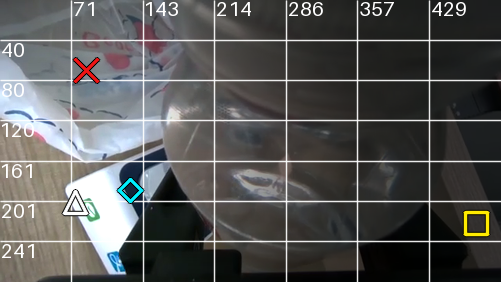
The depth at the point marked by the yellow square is 22 cm.
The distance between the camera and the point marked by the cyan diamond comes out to 18 cm.
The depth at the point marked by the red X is 24 cm.
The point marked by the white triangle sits 19 cm from the camera.
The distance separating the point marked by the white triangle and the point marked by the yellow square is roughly 34 cm.
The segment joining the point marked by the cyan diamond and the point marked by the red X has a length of 14 cm.
